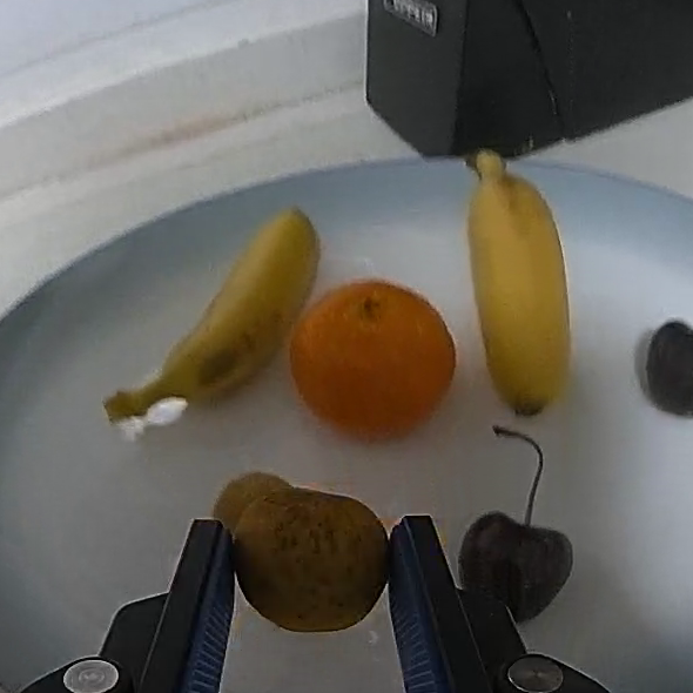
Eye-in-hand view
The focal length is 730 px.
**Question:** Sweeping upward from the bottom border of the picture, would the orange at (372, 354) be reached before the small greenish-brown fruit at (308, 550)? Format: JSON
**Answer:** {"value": "no"}

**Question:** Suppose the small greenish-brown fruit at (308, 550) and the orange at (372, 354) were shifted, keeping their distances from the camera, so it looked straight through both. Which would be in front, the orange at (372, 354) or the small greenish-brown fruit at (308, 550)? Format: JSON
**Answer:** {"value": "the small greenish-brown fruit"}

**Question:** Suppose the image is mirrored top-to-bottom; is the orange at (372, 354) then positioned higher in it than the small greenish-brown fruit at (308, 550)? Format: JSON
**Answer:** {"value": "no"}

